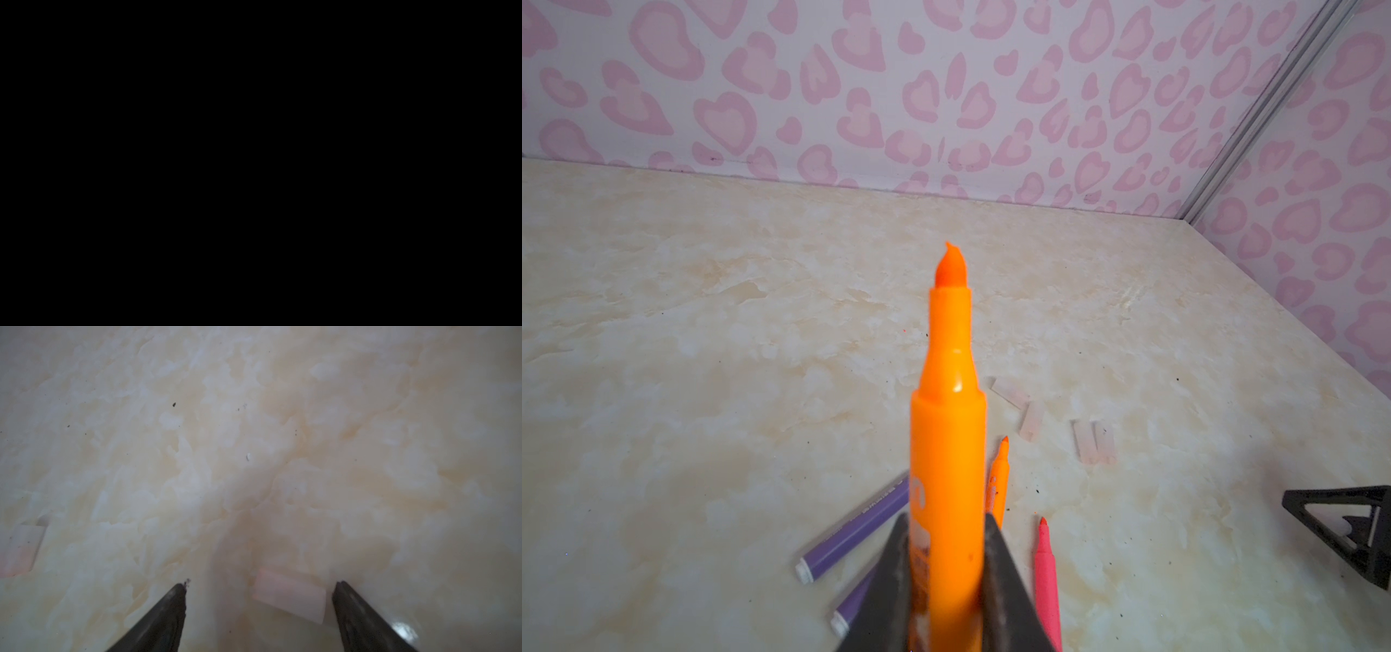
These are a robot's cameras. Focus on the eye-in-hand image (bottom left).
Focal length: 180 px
Vertical offset of the cap at (x=291, y=595) w.r.t. gripper axis, end-effector frame. Reply in plain English.
It's 0.9cm down.
is the cap at (x=291, y=595) more right than the gripper fingers
Write 1 for yes and 0 for no.
1
